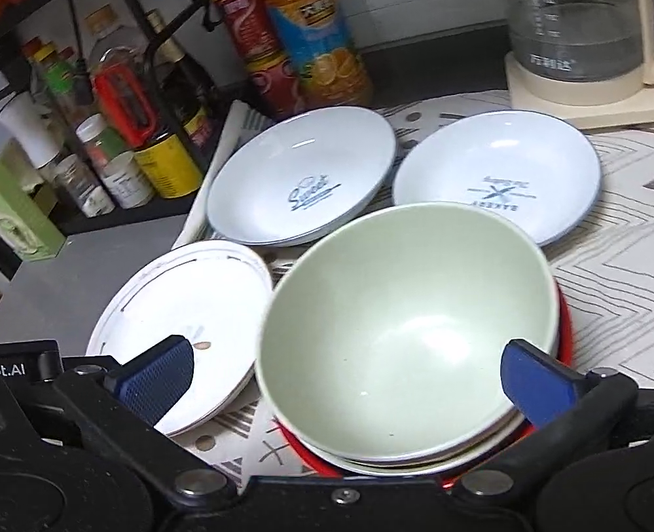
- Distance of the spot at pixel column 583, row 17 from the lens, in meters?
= 0.335
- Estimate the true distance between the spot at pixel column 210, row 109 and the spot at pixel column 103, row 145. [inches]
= 5.9
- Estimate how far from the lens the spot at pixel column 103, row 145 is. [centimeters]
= 57.1
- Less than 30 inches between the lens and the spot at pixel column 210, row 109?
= yes
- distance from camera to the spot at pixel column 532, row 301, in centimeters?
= 23.5
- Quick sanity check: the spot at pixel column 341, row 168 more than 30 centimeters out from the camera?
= yes
